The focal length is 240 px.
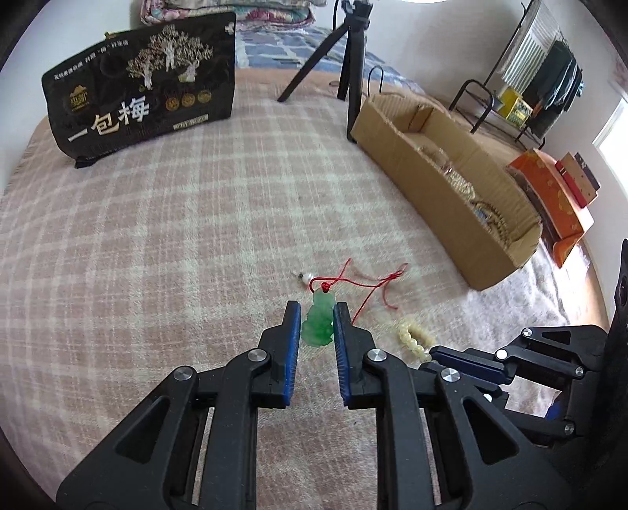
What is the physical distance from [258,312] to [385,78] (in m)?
0.712

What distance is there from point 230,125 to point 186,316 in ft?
0.755

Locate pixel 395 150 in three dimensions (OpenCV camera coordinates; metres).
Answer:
(0.086, -0.104, 0.234)

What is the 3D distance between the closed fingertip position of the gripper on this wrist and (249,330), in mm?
55

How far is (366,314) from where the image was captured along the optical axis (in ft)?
0.587

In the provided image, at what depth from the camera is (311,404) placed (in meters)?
0.138

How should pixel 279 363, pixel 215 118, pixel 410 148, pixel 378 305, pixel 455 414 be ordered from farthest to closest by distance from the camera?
1. pixel 215 118
2. pixel 410 148
3. pixel 378 305
4. pixel 279 363
5. pixel 455 414

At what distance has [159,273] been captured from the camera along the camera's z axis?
0.515 feet

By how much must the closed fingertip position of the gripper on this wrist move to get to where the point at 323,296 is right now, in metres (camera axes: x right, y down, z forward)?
(0.005, -0.009, -0.005)

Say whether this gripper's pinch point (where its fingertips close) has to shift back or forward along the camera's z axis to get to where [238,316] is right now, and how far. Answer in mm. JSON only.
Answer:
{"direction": "forward", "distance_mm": 27}

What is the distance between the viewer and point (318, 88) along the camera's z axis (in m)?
0.370

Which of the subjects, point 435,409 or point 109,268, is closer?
point 435,409

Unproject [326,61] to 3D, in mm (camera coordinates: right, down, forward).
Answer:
(33, -526, 536)

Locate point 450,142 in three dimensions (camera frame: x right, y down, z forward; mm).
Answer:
(218, -169, 320)

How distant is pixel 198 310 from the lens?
0.495ft

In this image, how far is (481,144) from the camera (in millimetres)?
1343

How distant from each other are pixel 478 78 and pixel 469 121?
64.0 centimetres

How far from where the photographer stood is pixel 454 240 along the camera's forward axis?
0.216m

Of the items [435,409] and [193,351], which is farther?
[193,351]

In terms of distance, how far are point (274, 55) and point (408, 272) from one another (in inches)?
25.16

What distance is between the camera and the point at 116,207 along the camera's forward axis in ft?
0.560

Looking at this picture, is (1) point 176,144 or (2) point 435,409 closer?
(2) point 435,409

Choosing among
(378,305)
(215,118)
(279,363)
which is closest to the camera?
(279,363)

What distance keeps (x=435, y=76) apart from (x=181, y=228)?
85.94 inches

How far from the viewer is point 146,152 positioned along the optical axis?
0.695 ft

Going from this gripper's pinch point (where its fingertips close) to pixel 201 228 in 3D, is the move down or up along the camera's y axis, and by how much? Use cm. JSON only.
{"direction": "up", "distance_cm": 5.1}

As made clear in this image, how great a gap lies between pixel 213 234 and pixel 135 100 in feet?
0.629
